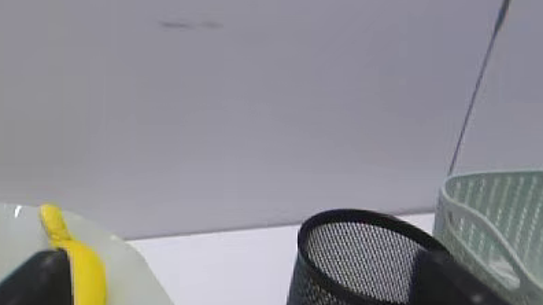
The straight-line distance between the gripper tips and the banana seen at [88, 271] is 27.0 centimeters.
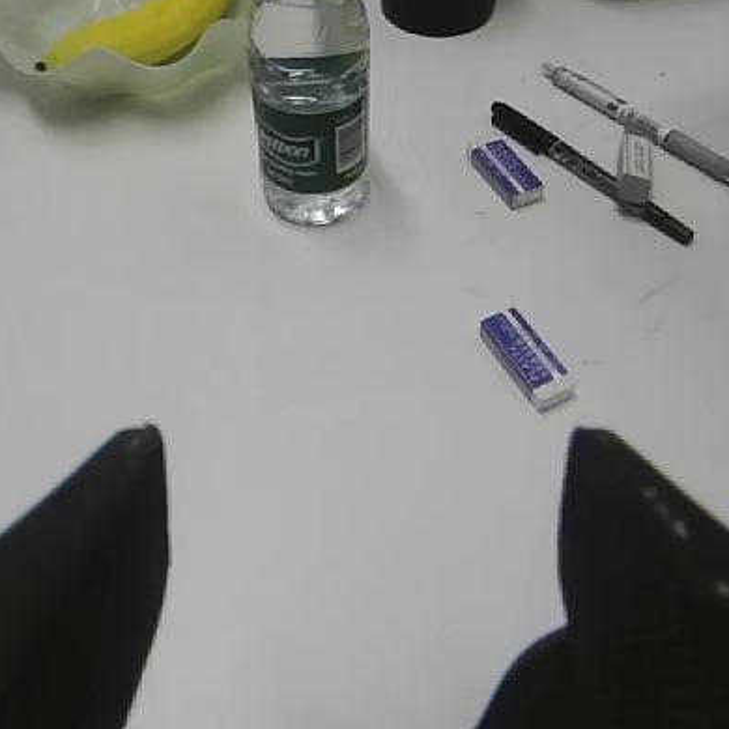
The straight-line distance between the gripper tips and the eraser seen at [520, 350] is 31.1 centimeters.
